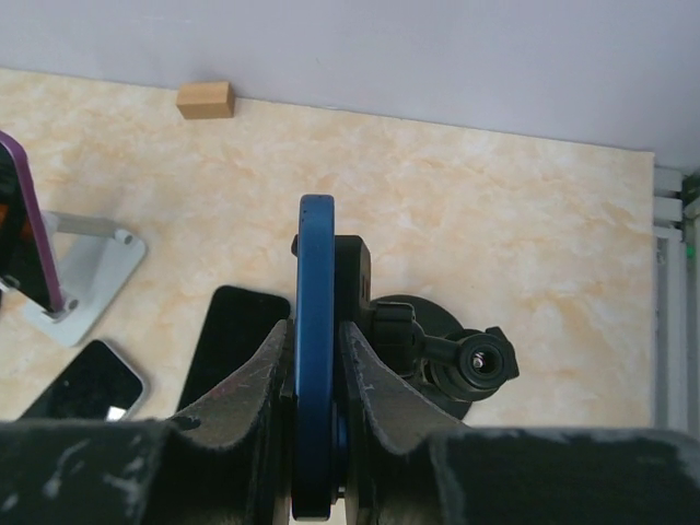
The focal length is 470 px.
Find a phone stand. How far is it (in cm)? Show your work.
Pixel: (102, 259)
Edge pixels: (72, 346), (97, 217)
Apparent span = sqrt((97 - 72)^2 + (346 - 217)^2) = 131 px
True span: about 11.1 cm
Distance = focal length * true span / apparent span = 470 * 11.1 / 131 = 39.8 cm
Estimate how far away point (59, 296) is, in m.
0.355
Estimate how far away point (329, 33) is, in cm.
37.8
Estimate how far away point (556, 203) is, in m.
0.408
